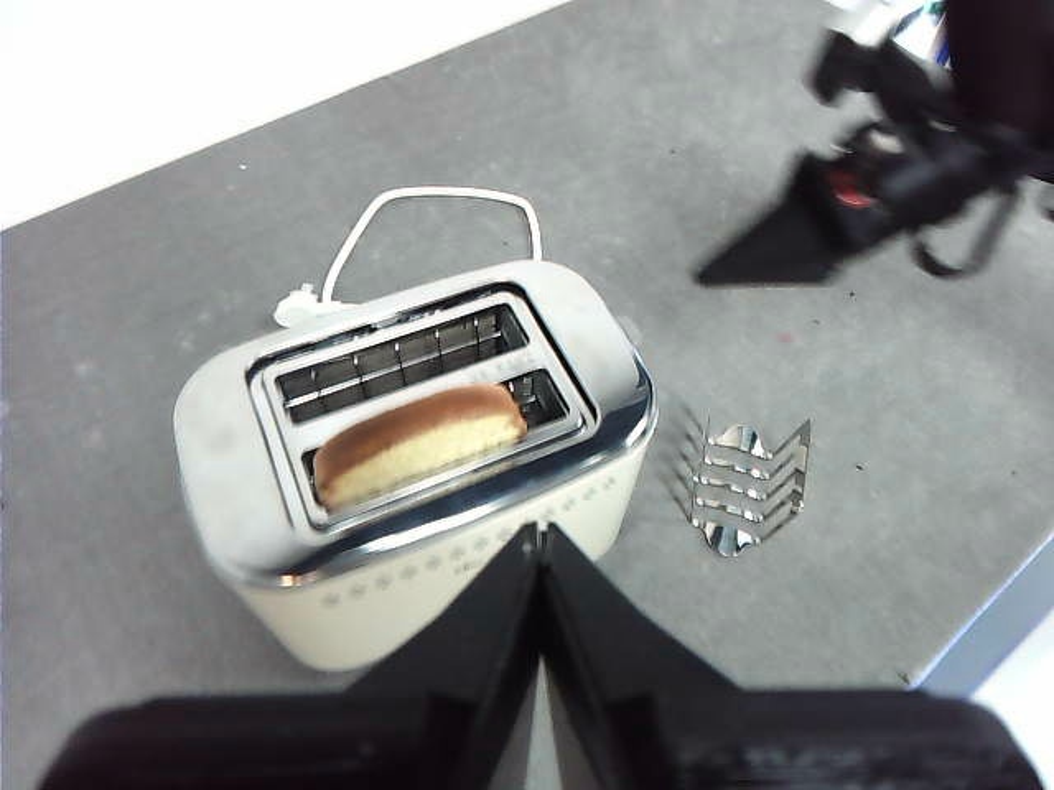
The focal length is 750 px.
Q: I'd like the distance from the camera to the bread.
A) 34.6 centimeters
B) 20.8 centimeters
A: A
Q: Please, the length of the bread?
A) 10.4 centimeters
B) 6.1 centimeters
C) 17.7 centimeters
A: A
Q: How far is the toaster located at column 349, row 580 to the brown crust located at column 473, row 402?
A) 64.5 centimeters
B) 19.2 centimeters
C) 10.5 centimeters
D) 35.2 centimeters
A: C
